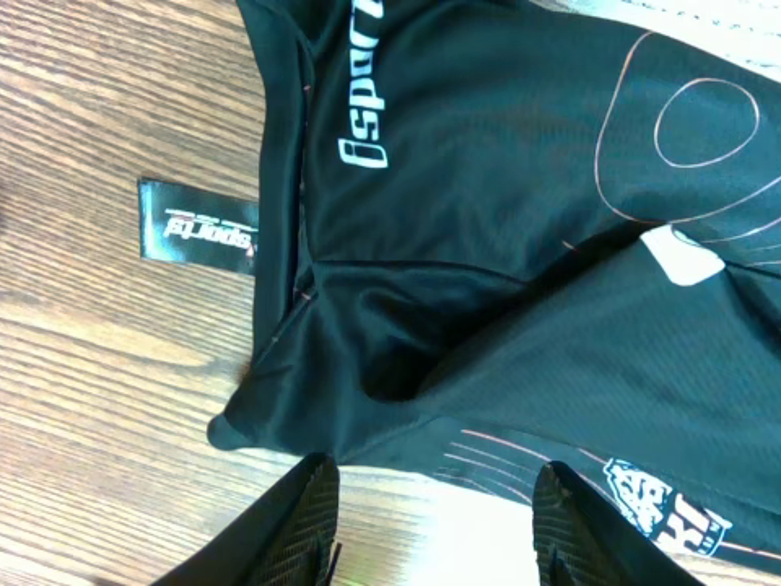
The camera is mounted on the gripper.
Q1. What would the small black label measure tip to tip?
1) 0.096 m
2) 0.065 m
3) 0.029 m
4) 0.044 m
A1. 4

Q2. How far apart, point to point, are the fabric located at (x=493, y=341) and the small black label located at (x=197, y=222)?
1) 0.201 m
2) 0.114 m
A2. 2

